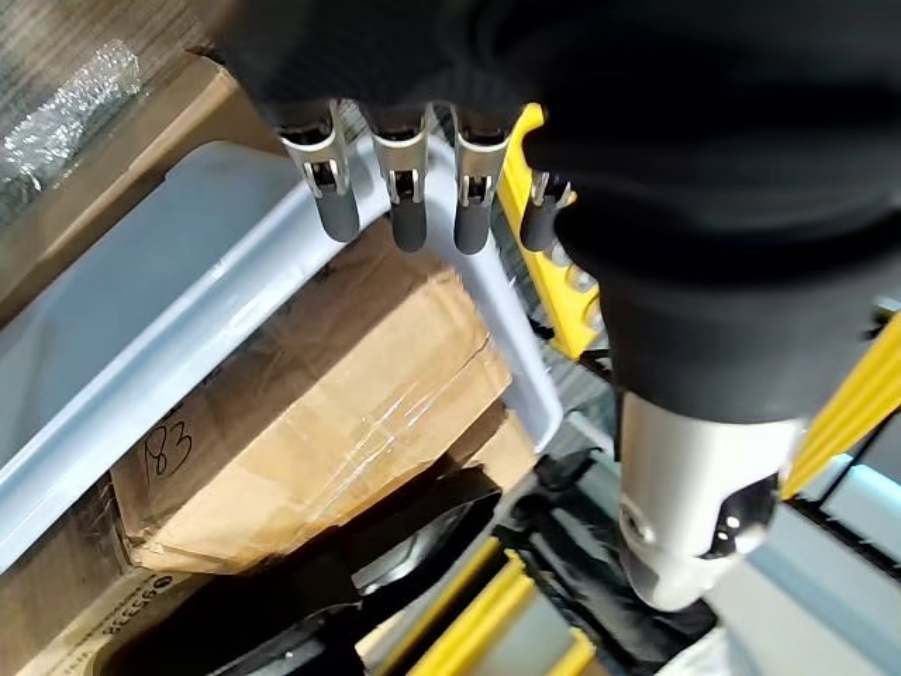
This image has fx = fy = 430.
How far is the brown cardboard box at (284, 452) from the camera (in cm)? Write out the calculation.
Actual span ≈ 21.2 cm
Edge pixels: (160, 568), (462, 287)
Span in pixels = √((462 - 160)² + (568 - 287)²) = 413 px
Depth = focal length · actual span / span in pixels = 430 · 21.2 / 413 = 22.1 cm
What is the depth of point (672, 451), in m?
0.09
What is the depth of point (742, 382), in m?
0.07
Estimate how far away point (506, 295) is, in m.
0.28
